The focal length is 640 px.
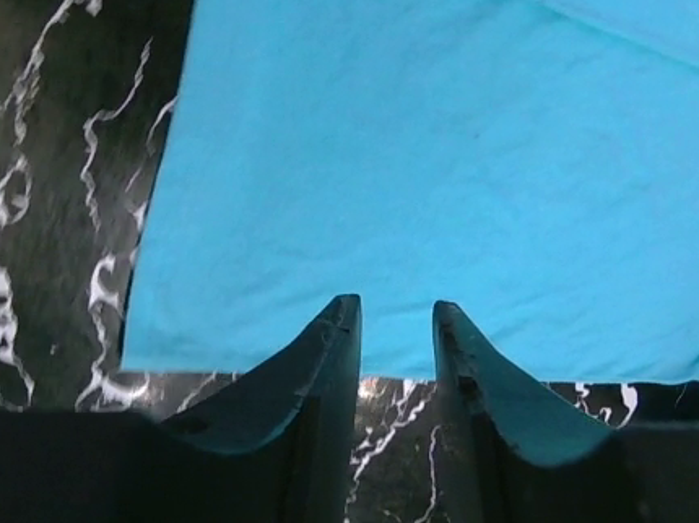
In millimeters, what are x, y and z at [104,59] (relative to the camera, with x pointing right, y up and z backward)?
(-97, 81, -257)

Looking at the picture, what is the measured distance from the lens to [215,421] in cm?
7.9

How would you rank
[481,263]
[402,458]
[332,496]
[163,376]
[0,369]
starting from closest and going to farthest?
[332,496] → [0,369] → [163,376] → [481,263] → [402,458]

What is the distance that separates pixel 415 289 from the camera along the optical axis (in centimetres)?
33.8

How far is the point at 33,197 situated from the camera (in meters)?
0.266

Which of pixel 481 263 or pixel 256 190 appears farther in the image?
pixel 481 263

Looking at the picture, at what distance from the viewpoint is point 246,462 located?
5.3 centimetres

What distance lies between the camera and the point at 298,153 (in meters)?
0.293

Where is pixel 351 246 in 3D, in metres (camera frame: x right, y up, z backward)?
(0.002, 0.008, -0.318)

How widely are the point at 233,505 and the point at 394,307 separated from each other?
0.288 m

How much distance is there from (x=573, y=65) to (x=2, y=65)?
0.262 meters

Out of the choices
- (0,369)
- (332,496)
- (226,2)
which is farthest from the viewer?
(0,369)

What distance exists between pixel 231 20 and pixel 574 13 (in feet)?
0.560

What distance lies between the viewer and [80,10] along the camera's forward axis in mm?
248

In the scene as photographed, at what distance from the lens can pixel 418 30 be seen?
29.0 centimetres

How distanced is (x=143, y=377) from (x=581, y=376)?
10.40 inches

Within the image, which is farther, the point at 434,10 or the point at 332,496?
the point at 434,10

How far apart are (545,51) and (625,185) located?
101 millimetres

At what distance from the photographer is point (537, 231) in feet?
1.153

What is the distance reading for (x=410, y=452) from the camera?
377mm

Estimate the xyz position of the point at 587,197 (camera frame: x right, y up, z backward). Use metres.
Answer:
(0.138, 0.037, -0.355)

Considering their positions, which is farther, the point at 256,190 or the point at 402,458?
the point at 402,458

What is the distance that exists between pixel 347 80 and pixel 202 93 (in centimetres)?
6.5
